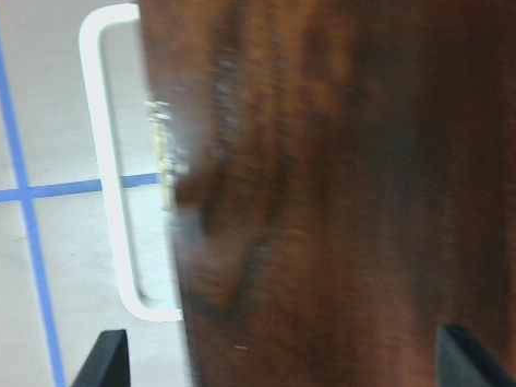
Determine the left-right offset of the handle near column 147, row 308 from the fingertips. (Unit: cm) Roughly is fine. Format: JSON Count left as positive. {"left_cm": 10}
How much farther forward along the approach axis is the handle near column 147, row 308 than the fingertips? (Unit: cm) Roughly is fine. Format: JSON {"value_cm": 27}
